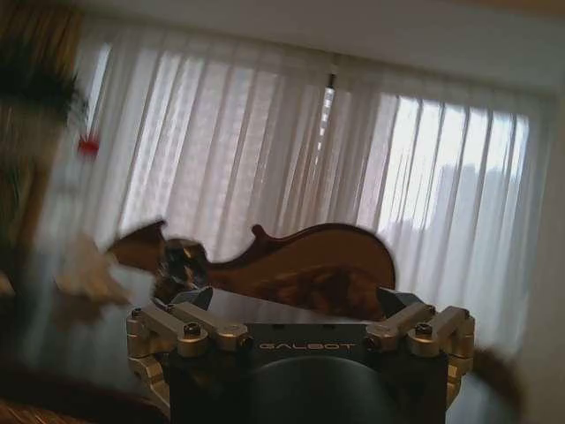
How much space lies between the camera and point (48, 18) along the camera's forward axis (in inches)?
99.68

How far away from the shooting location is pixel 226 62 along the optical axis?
8.573 ft

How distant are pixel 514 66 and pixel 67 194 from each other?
3199 mm

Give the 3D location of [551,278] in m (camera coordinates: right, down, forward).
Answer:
(1.423, 0.336, 1.789)

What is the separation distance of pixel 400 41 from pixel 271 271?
5.248 ft

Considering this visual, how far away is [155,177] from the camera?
257.1 centimetres

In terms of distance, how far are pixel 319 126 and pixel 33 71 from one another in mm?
1769

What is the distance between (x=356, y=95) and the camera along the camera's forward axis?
2592 mm

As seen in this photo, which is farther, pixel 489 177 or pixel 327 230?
pixel 489 177

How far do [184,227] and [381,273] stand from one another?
1.45 m

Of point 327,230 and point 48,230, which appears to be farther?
point 48,230

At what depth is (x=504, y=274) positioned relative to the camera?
241.7 cm

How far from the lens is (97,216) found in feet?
8.44

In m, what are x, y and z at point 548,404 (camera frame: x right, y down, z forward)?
(1.303, 0.918, 1.662)

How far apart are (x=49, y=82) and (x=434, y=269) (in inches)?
105.63

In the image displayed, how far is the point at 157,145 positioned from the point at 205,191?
0.51 metres

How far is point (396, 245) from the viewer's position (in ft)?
8.13

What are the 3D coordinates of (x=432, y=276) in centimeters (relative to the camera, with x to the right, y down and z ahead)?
(108.4, 44.3, 243.6)

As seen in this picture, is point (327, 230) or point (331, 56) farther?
point (331, 56)

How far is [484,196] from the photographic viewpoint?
2.47 metres

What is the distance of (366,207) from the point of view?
8.268 feet
